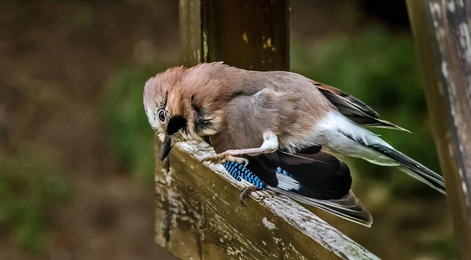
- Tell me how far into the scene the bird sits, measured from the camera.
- 64.9 centimetres
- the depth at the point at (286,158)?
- 65.0 centimetres
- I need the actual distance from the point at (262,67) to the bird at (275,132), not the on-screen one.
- 8.2 centimetres
